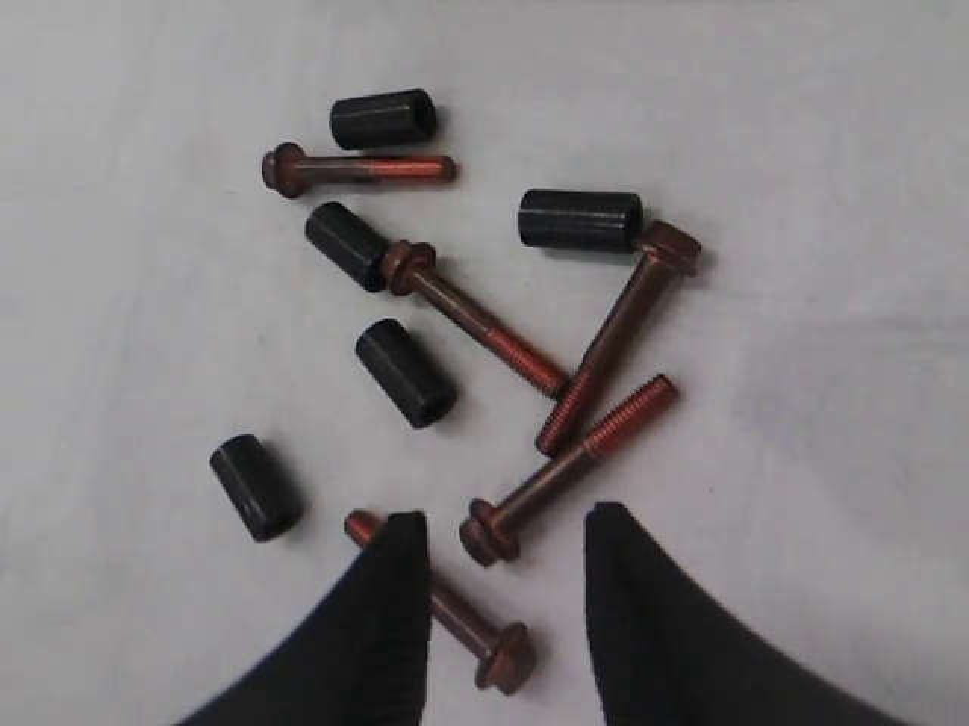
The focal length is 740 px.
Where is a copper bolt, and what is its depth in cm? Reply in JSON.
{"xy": [671, 256], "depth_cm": 19.4}
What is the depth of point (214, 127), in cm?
29.8
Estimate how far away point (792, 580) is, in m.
0.184
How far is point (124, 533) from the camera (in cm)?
28.3
